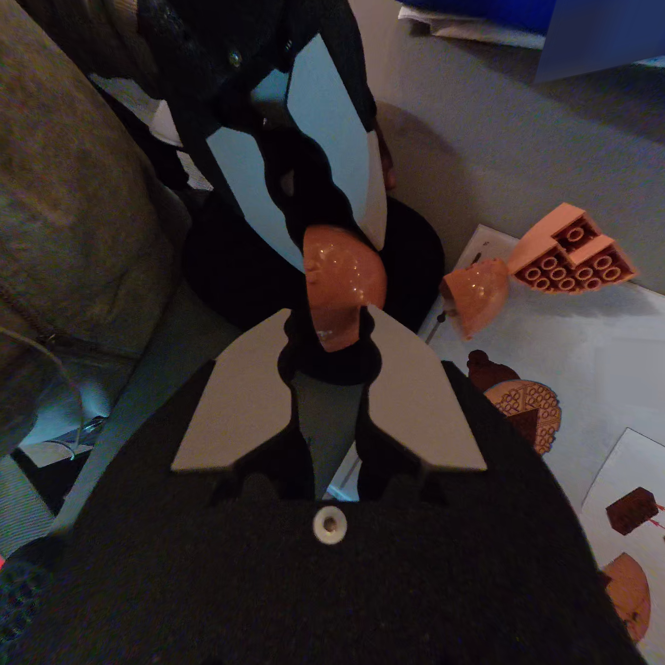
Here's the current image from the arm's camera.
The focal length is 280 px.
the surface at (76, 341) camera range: 18 centimetres
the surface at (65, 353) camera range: 18 centimetres
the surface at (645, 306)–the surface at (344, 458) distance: 19 centimetres
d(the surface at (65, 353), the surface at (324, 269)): 17 centimetres
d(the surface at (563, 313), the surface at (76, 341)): 30 centimetres
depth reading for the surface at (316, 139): 13 centimetres
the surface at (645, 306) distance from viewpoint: 15 centimetres
